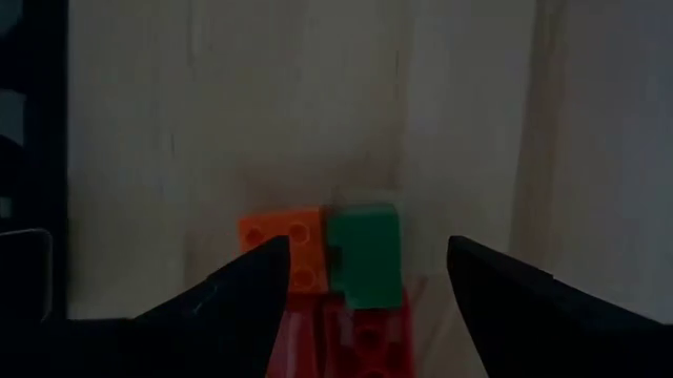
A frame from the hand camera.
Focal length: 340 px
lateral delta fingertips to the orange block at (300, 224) Left: 2.5 cm
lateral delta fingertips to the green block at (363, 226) Left: 0.3 cm
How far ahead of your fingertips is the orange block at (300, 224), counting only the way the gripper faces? 1.3 cm
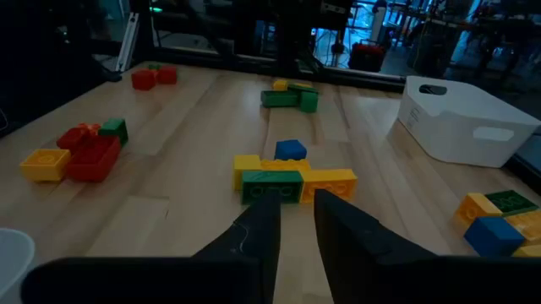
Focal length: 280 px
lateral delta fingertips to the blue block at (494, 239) Right: 19.9 cm
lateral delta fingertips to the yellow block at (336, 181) Right: 5.8 cm
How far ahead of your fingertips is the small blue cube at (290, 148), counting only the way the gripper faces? 23.3 cm
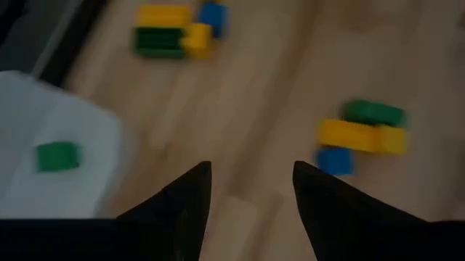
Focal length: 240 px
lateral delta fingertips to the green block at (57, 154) Left: 20.5 cm
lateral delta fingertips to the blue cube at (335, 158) Right: 10.4 cm
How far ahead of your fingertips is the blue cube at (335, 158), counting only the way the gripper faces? 14.5 cm
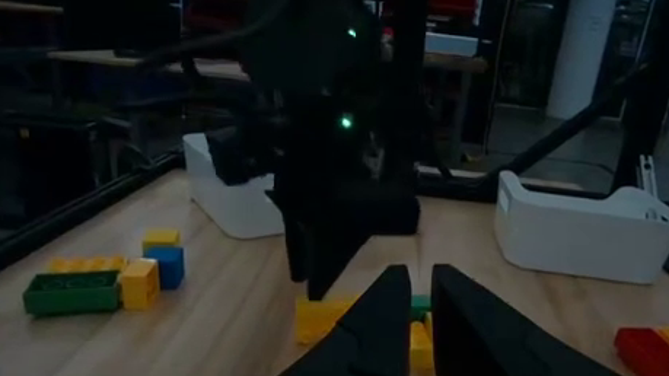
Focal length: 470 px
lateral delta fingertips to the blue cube Left: 20.8 cm
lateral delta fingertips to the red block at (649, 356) Right: 20.2 cm
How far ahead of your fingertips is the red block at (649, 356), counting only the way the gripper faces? 21.5 cm
